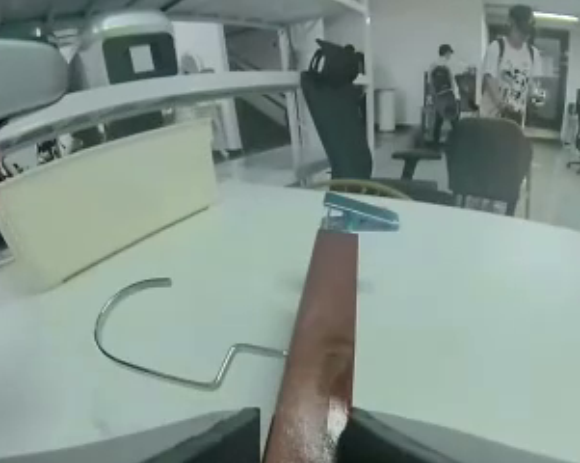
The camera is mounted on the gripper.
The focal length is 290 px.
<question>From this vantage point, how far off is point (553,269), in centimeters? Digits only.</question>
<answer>22.6</answer>
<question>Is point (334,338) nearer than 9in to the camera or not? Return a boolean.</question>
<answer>True</answer>
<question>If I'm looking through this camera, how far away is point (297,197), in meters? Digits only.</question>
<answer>0.492</answer>
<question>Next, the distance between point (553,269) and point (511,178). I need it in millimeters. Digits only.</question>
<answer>1317</answer>
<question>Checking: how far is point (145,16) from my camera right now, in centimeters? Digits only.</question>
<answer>74.8</answer>
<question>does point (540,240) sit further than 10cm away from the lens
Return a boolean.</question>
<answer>True</answer>
